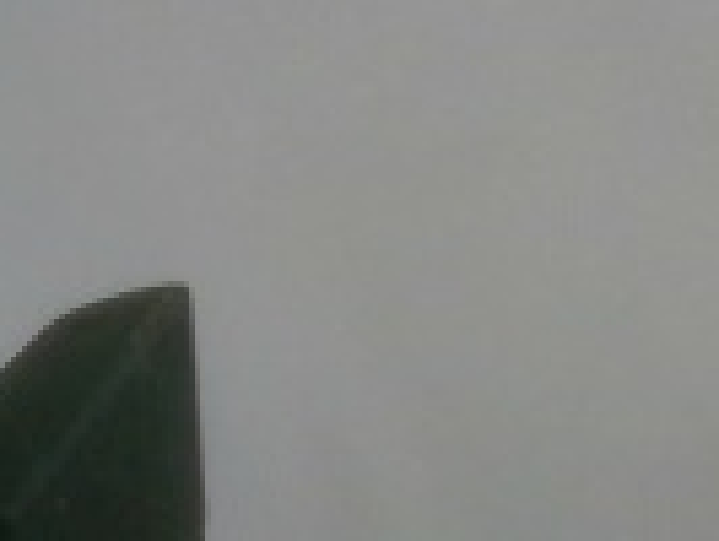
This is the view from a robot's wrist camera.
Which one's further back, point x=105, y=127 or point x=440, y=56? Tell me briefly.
It's point x=440, y=56.
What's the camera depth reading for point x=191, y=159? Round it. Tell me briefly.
Estimated at 0.24 m.
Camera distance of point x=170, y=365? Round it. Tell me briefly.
It's 0.10 m away.
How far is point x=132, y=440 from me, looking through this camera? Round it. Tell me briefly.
Approximately 0.09 m.
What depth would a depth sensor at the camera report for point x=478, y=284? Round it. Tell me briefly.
Somewhere near 0.24 m.
